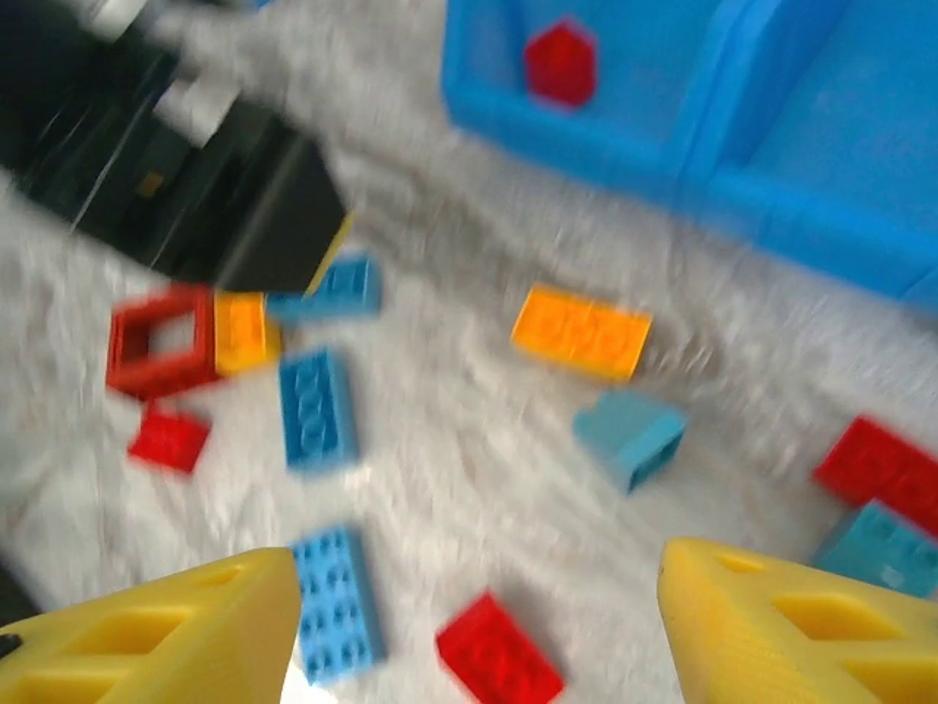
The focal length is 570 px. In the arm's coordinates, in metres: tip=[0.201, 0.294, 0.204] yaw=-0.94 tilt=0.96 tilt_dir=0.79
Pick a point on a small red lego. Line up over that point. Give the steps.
Small red lego: at (562, 55)
Spot straight below the gripper: (570, 627)
Error right in the image ≈ 0.030 m
Error up in the image ≈ 0.315 m
Image right, in the arm's axes = (cos(yaw), sin(yaw)) = (cos(-0.94), sin(-0.94)) = (0.590, -0.808)
Image up, in the arm's axes = (-sin(yaw), cos(yaw)) = (0.808, 0.590)
Move = error right · image right + error up · image up = 0.030 · (0.590, -0.808) + 0.315 · (0.808, 0.590) = (0.272, 0.162) m
New position = tip + move = (0.201, 0.294) + (0.272, 0.162) = (0.473, 0.456) m
Distance to move = √(0.272² + 0.162²) = 0.317 m
Already lined up (within 0.02 m)? 0.317 ≥ 0.02, so no
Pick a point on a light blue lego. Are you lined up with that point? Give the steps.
Light blue lego: at (633, 431)
Spot straight below the gripper: (570, 627)
Error right in the image ≈ 0.037 m
Error up in the image ≈ 0.071 m
Image right, in the arm's axes = (cos(yaw), sin(yaw)) = (cos(-0.94), sin(-0.94)) = (0.590, -0.808)
Image up, in the arm's axes = (-sin(yaw), cos(yaw)) = (0.808, 0.590)
Move = error right · image right + error up · image up = 0.037 · (0.590, -0.808) + 0.071 · (0.808, 0.590) = (0.079, 0.012) m
New position = tip + move = (0.201, 0.294) + (0.079, 0.012) = (0.280, 0.306) m
Distance to move = √(0.079² + 0.012²) = 0.080 m
Lined up (within 0.02 m)? 0.080 ≥ 0.02, so no
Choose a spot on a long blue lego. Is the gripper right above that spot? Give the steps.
Long blue lego: at (320, 439)
Spot straight below the gripper: (570, 627)
Error right in the image ≈ -0.116 m
Error up in the image ≈ 0.089 m
Image right, in the arm's axes = (cos(yaw), sin(yaw)) = (cos(-0.94), sin(-0.94)) = (0.590, -0.808)
Image up, in the arm's axes = (-sin(yaw), cos(yaw)) = (0.808, 0.590)
Move = error right · image right + error up · image up = -0.116 · (0.590, -0.808) + 0.089 · (0.808, 0.590) = (0.003, 0.146) m
New position = tip + move = (0.201, 0.294) + (0.003, 0.146) = (0.204, 0.440) m
Distance to move = √(0.003² + 0.146²) = 0.146 m
Lined up (within 0.02 m)? 0.146 ≥ 0.02, so no
